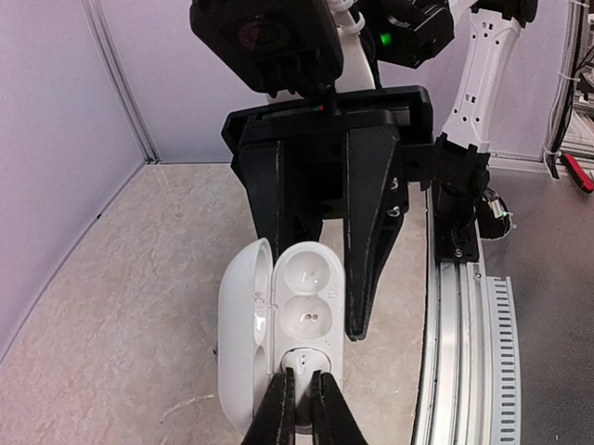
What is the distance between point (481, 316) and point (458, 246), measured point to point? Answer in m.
0.12 meters
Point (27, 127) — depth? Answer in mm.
498 millimeters
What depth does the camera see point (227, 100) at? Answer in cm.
71 centimeters
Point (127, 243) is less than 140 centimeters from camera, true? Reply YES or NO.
YES
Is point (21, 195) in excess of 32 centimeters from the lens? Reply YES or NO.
YES
